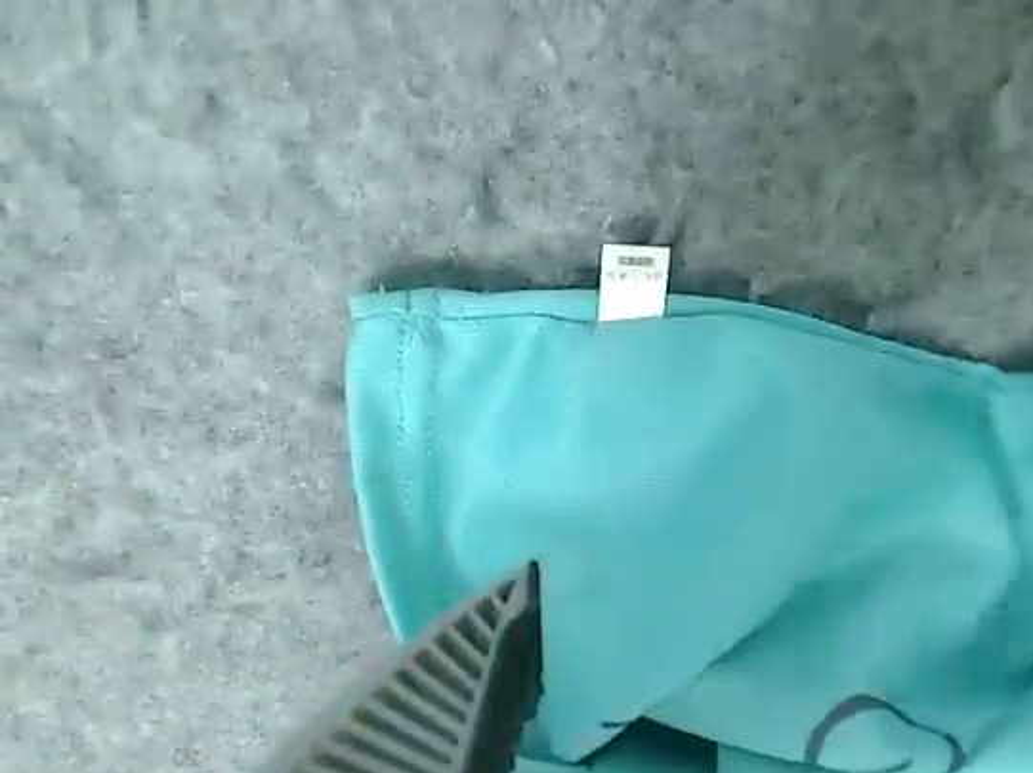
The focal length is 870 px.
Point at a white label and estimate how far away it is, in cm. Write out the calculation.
Pixel: (634, 281)
Endpoints: (633, 245), (633, 317)
Apparent size = 317 − 245 = 72 px
Real size ≈ 1.4 cm
Distance = focal length × real size ÷ apparent size = 870 × 1.4 ÷ 72 = 16.9 cm
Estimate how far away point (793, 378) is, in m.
0.172
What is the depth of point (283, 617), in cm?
20.1
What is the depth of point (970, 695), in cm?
19.3
